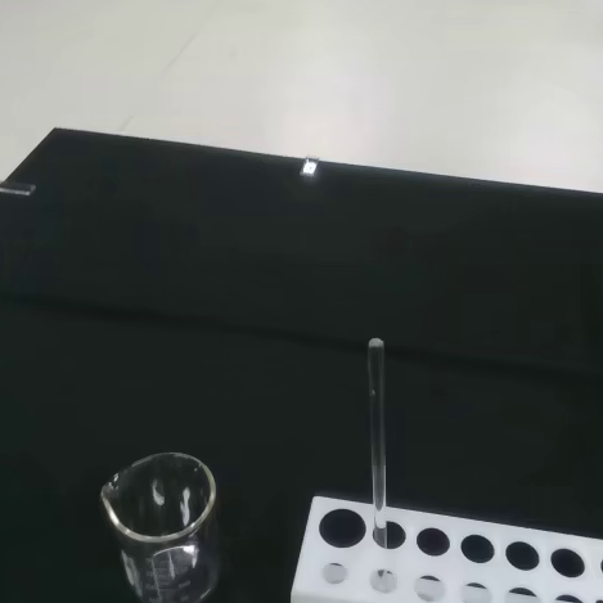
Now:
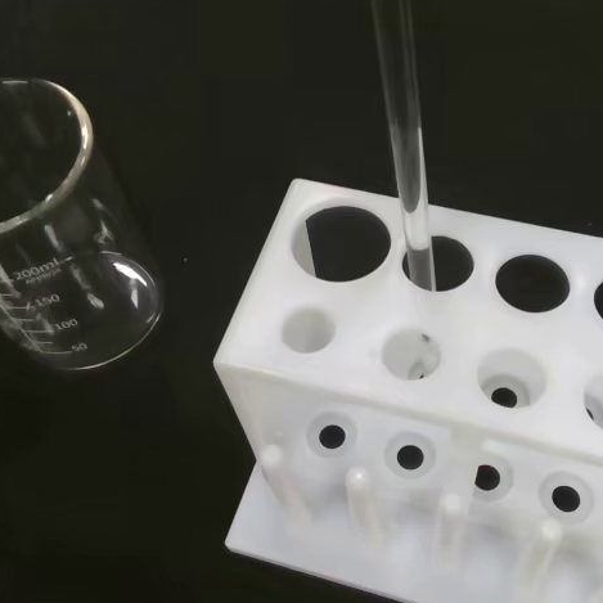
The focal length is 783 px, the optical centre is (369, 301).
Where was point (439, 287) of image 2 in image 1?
[389, 546]
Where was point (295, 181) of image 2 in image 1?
[315, 497]
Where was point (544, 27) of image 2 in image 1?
[417, 387]
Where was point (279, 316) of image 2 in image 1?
[319, 567]
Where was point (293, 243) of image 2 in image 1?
[319, 529]
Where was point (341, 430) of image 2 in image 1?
out of view
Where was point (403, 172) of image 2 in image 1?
[376, 497]
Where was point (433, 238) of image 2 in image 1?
[386, 522]
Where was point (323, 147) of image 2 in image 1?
[301, 464]
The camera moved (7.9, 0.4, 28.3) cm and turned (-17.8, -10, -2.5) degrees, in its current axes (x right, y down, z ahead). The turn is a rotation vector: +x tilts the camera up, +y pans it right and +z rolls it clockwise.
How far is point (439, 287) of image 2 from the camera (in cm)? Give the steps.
Same point in image 1: (389, 546)
Lens distortion: small
Corrected for the turn = (389, 546) rotated by (17.8, 10, 2.5) degrees = (519, 300)
Disparity in x = 519 - 439 = 80 px
Pixels from centre = 519 - 369 = 150 px
Depth = (focal length × move right - pixels from centre × move ahead) / disparity = (783 × 7.9 - 150 × 28.3) / 80 = (6185.7 - 4245) / 80 = 1940.7 / 80 = 24.3 cm
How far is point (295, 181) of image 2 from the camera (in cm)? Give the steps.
Same point in image 1: (315, 497)
Lens distortion: small
Corrected for the turn = (315, 497) rotated by (17.8, 10, 2.5) degrees = (450, 250)
Disparity in x = 450 - 295 = 155 px
Pixels from centre = 450 - 369 = 81 px
Depth = (focal length × move right - pixels from centre × move ahead) / disparity = (783 × 7.9 - 81 × 28.3) / 155 = (6185.7 - 2292.3) / 155 = 3893.4 / 155 = 25.1 cm
